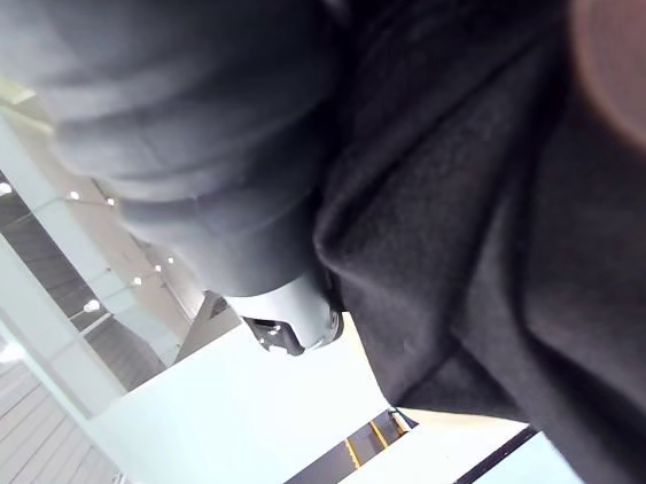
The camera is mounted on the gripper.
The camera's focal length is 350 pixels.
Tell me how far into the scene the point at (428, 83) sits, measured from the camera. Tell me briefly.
Estimated at 56 mm.
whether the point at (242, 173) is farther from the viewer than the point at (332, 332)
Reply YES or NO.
NO.
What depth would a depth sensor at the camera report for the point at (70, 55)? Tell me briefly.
Somewhere near 48 mm.
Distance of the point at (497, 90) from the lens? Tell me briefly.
Depth: 54 mm.
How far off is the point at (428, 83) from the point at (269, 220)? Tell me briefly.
Around 36 mm, point to point.
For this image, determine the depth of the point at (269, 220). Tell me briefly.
It's 66 mm away.
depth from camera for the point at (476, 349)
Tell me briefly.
Close to 65 mm.
